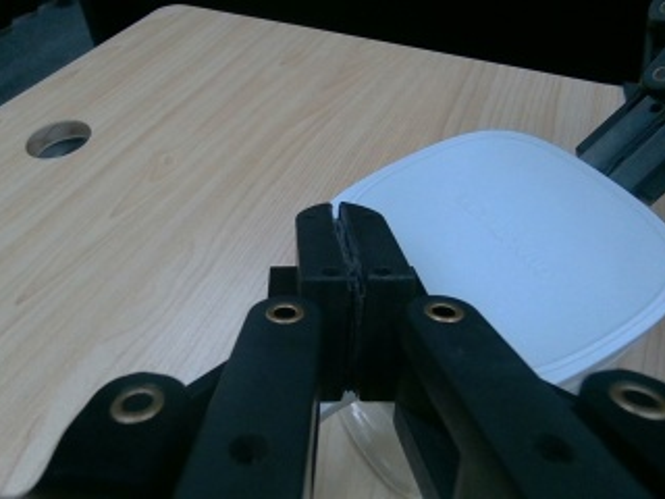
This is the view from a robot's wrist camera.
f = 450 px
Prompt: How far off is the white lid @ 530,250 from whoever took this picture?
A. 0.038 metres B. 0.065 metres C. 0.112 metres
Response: C. 0.112 metres

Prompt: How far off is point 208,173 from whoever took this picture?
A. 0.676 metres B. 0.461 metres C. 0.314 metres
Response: C. 0.314 metres

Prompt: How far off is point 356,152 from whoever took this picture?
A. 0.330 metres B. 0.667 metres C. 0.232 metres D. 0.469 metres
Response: A. 0.330 metres

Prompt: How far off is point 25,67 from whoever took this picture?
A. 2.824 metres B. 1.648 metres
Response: B. 1.648 metres

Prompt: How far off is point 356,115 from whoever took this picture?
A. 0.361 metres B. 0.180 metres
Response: A. 0.361 metres

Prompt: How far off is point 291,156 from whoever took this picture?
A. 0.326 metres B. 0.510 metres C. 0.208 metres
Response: A. 0.326 metres

